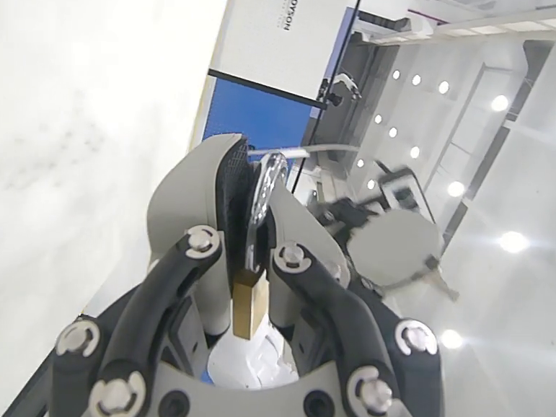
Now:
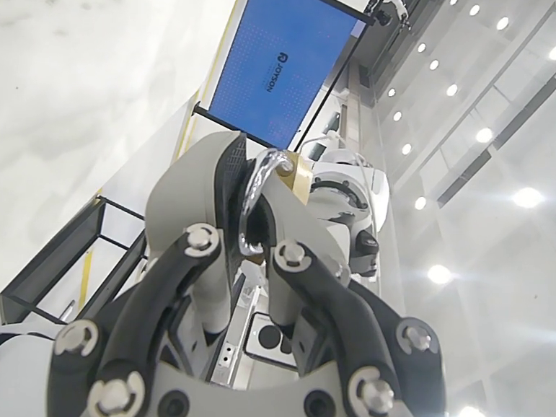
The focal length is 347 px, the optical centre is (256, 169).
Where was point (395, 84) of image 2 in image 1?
[362, 155]
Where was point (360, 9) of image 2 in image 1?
[313, 97]
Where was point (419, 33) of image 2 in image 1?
[372, 107]
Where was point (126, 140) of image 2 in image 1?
[109, 256]
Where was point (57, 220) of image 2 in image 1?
[50, 340]
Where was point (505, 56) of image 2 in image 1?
[454, 115]
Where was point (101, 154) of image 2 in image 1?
[88, 273]
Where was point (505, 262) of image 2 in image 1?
[512, 312]
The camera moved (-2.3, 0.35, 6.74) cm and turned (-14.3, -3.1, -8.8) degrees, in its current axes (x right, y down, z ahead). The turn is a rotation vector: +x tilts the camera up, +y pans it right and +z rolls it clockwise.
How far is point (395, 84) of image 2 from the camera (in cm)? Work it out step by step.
In image 1: (362, 155)
Lens distortion: small
Corrected for the turn = (362, 155) rotated by (14.3, 3.1, 8.8) degrees = (395, 84)
Disparity in x = 395 - 395 = 0 px, too small to triangulate
Depth ≈ 1208.2 cm
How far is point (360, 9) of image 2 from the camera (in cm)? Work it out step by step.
In image 1: (313, 97)
Lens distortion: small
Corrected for the turn = (313, 97) rotated by (14.3, 3.1, 8.8) degrees = (357, 11)
Disparity in x = 357 - 360 = -3 px, too small to triangulate
Depth ≈ 275.7 cm
